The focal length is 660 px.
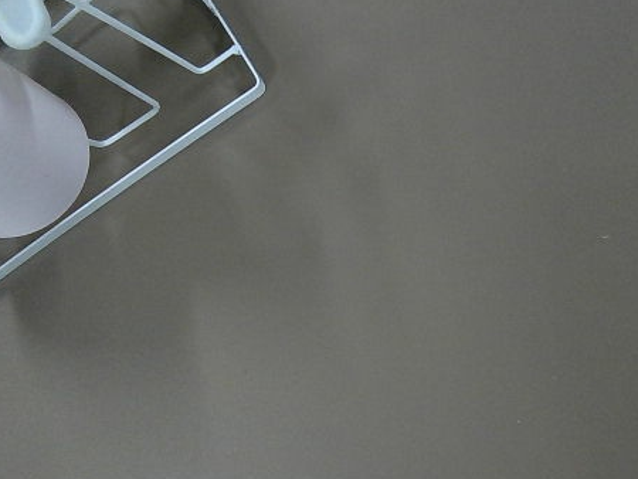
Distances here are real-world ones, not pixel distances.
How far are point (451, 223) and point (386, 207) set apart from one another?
3.7 centimetres

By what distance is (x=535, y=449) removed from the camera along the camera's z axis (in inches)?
14.04

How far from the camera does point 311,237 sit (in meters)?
0.380

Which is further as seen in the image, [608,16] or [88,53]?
[88,53]

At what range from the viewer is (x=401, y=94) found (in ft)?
1.228

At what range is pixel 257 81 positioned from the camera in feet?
1.230

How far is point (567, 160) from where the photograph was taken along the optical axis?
0.359 meters

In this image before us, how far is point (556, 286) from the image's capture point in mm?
358

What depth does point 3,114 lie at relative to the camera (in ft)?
0.852

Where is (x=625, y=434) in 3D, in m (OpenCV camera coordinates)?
(0.164, 0.104, 0.350)

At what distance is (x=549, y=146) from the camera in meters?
0.361

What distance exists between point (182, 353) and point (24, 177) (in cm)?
14.9

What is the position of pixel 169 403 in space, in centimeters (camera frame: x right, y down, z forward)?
(-8.8, 9.7, 38.9)

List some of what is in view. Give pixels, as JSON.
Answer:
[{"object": "cup rack", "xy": [142, 91]}]

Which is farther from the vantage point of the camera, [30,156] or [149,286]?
[149,286]

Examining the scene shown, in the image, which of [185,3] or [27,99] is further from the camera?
[185,3]

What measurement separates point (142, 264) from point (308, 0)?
0.600 ft

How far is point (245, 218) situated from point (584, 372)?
0.678 ft
